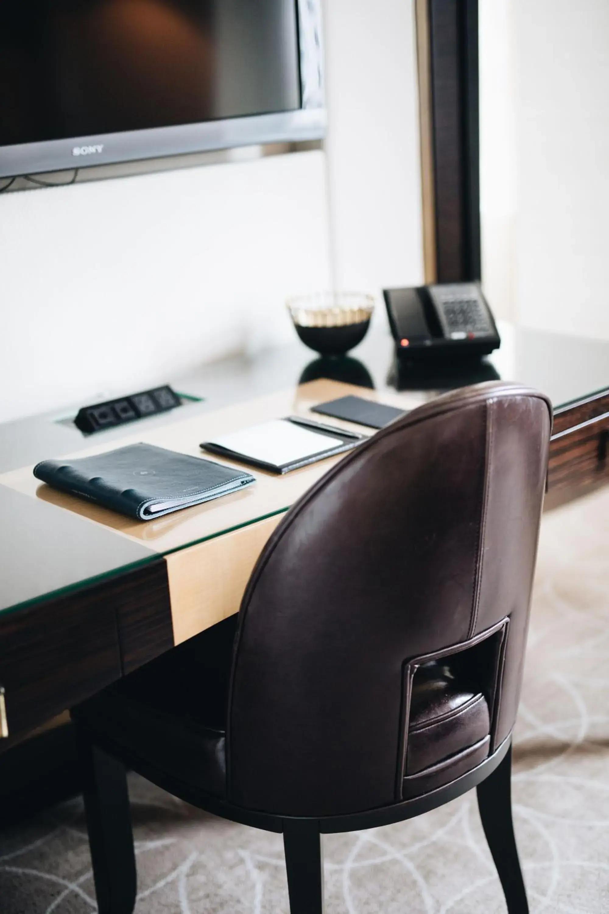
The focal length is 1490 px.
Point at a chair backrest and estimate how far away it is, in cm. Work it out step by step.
Pixel: (383, 598)
Edges: (248, 806), (519, 386)
Size in pixels = √((519 - 248)² + (806 - 386)²) = 500 px
Real size ≈ 60.0 cm
Depth = focal length · real size / size in pixels = 1490 · 60.0 / 500 = 178.8 cm
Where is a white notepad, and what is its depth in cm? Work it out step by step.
Pixel: (275, 442)
Edges: (210, 441), (339, 442)
Size in pixels = √((339 - 210)² + (442 - 441)²) = 129 px
Real size ≈ 19.1 cm
Depth = focal length · real size / size in pixels = 1490 · 19.1 / 129 = 220.6 cm
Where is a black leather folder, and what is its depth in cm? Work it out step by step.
Pixel: (143, 479)
Edges: (34, 473), (255, 481)
Size in pixels = √((255 - 34)² + (481 - 473)²) = 221 px
Real size ≈ 30.3 cm
Depth = focal length · real size / size in pixels = 1490 · 30.3 / 221 = 204.3 cm
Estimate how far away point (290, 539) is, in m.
1.736
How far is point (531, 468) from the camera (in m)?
1.828
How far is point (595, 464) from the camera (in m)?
2.491
